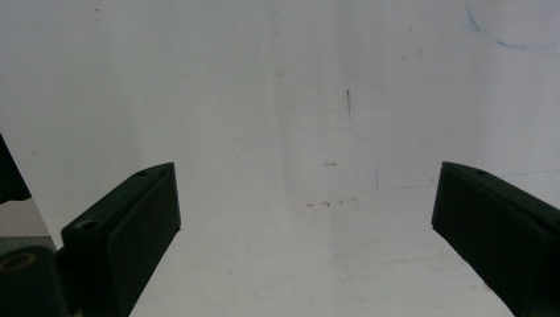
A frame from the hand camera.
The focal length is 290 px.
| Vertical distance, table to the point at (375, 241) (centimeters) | 0.0 |
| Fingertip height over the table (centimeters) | 6.7 |
